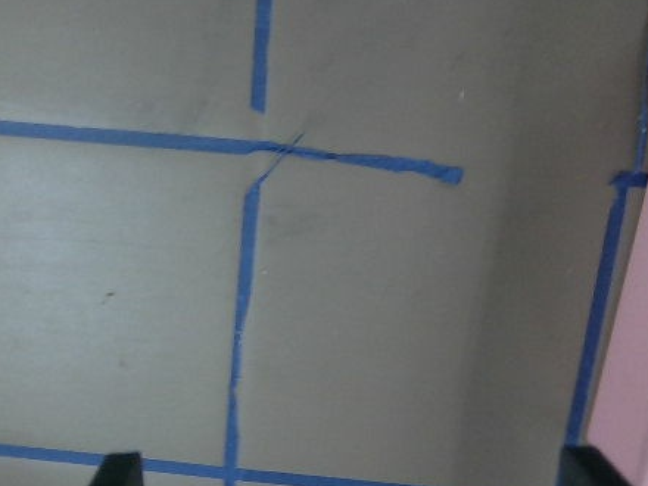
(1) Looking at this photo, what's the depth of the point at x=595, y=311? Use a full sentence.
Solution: From the viewpoint of this photo, the point at x=595, y=311 is 46.1cm away.
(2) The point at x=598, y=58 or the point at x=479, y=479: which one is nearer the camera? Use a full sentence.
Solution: Of the point at x=598, y=58 and the point at x=479, y=479, the shallower in depth is the point at x=598, y=58.
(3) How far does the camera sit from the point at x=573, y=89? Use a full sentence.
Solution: Looking through the camera, the point at x=573, y=89 is about 42.6cm away.
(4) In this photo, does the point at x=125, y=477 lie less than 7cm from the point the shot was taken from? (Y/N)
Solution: N
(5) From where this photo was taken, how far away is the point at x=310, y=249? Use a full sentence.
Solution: The distance between the lens and the point at x=310, y=249 is 45.3cm.
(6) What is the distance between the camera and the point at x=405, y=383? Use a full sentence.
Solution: In this image, the depth of the point at x=405, y=383 is roughly 47.5cm.
